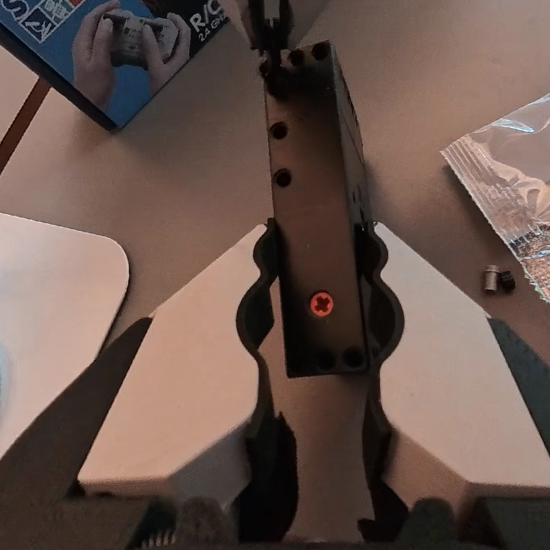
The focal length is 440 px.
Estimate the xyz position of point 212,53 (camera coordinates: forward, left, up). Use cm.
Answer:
(27.9, 3.7, 13.8)

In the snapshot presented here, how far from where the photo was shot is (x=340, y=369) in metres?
0.121

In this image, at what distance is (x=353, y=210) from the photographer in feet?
0.430

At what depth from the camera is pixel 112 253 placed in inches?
9.76

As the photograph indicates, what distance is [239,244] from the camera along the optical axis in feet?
0.400

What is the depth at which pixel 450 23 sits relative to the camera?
214mm

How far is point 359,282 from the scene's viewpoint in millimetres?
126

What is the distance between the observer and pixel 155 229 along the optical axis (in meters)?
0.245

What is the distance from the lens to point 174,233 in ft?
0.784

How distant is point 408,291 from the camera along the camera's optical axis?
3.86 inches
